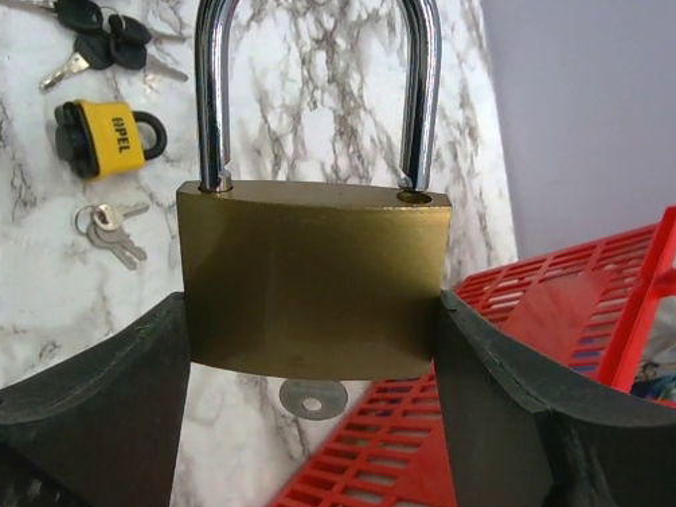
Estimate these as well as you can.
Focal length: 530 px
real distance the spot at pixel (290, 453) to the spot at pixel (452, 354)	333 mm
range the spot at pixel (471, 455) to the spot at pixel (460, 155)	584 mm
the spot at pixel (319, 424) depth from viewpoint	441 mm
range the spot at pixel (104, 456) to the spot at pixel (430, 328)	81 mm
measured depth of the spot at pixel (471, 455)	105 mm
